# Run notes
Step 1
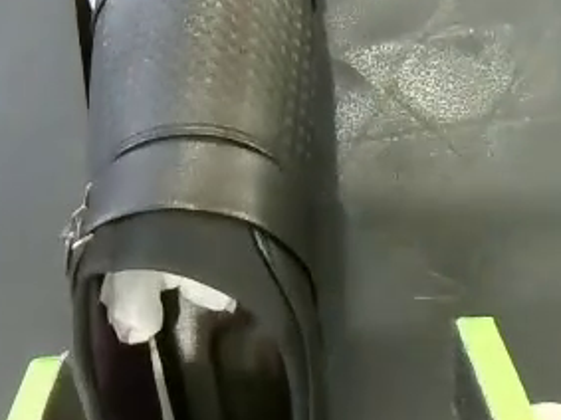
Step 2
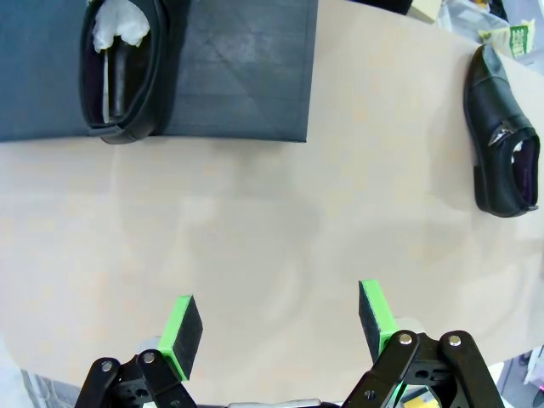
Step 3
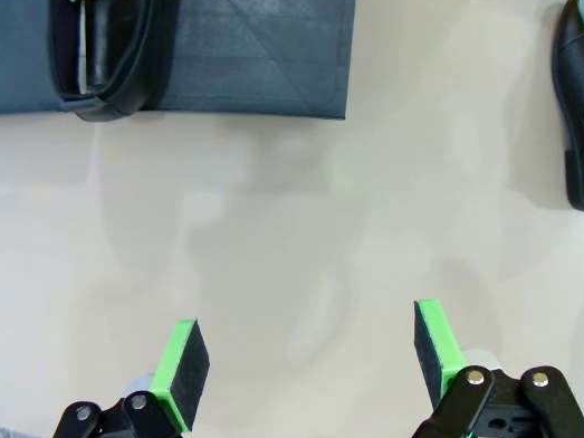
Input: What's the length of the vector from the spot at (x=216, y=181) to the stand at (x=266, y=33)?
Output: Approximately 14.4cm.
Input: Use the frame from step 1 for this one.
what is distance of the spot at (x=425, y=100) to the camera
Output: Approximately 25.9cm.
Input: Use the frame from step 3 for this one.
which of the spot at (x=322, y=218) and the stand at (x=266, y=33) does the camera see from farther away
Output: The spot at (x=322, y=218).
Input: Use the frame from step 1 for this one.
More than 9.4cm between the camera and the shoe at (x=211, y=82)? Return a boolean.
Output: True
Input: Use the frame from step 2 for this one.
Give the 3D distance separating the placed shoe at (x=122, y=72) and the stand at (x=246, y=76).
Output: Approximately 12.0cm.
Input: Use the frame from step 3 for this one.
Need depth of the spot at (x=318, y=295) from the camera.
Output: Approximately 38.8cm.
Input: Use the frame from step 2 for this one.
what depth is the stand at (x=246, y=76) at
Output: Approximately 28.3cm.
